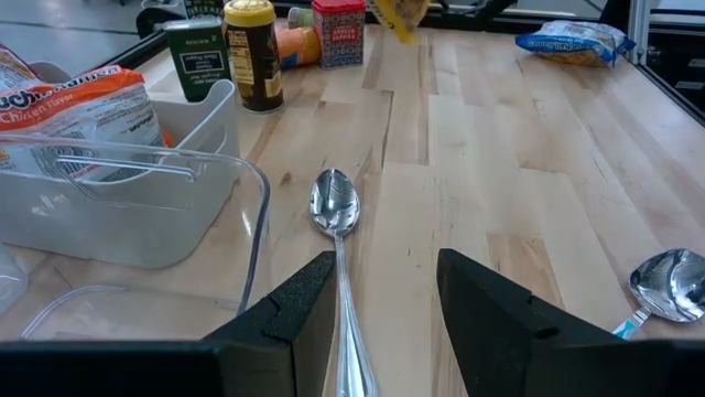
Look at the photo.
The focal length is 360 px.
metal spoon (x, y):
(335, 210)
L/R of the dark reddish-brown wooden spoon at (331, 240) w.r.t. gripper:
Not found
